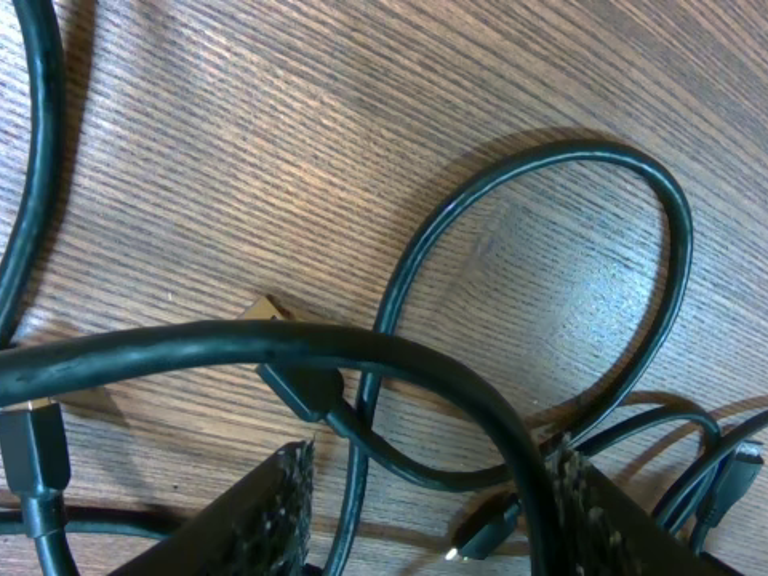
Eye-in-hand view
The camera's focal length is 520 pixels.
Annotating this image, I draw a line starting at the gripper and ending at the small plug at x=744, y=463. Does it head right or left?
Right

If the smaller plug at x=485, y=530 were moved halfway toward the small plug at x=744, y=463, would it then be left of the small plug at x=744, y=463 in the camera's view?
Yes

